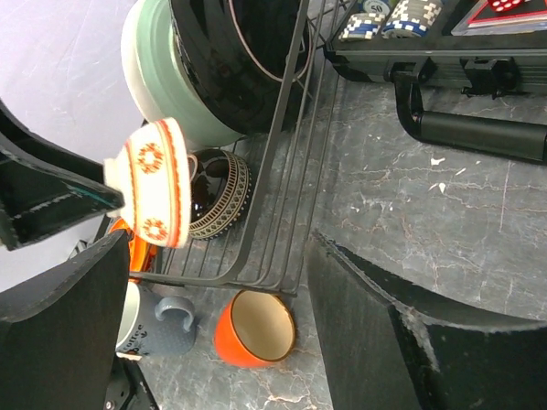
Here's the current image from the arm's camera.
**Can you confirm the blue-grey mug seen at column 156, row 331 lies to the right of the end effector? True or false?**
false

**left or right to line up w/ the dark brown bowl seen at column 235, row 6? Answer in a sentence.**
Relative to my fingers, the dark brown bowl seen at column 235, row 6 is on my right.

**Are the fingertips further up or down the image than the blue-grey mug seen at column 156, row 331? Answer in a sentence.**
In the image, the fingertips appear further up.

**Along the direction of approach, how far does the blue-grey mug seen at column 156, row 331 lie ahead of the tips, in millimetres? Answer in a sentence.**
The approach-axis offset between the TCP and the blue-grey mug seen at column 156, row 331 is 58 mm.

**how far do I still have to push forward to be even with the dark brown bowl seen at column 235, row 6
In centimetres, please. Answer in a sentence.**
For the fingertips to be even with the dark brown bowl seen at column 235, row 6, the arm must advance 27.6 cm.

